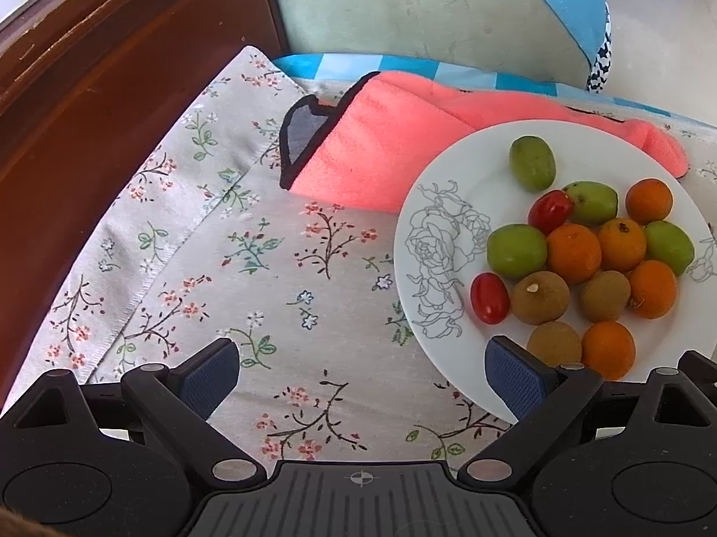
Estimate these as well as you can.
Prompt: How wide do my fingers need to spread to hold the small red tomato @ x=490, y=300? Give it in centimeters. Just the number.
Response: 2.1

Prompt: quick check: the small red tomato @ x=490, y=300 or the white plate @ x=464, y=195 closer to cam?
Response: small red tomato

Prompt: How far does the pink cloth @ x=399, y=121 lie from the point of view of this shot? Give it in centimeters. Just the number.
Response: 28.8

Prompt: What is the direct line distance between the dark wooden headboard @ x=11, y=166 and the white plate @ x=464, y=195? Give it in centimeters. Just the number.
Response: 28.1

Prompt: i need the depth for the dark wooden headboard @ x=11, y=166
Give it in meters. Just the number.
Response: 0.197

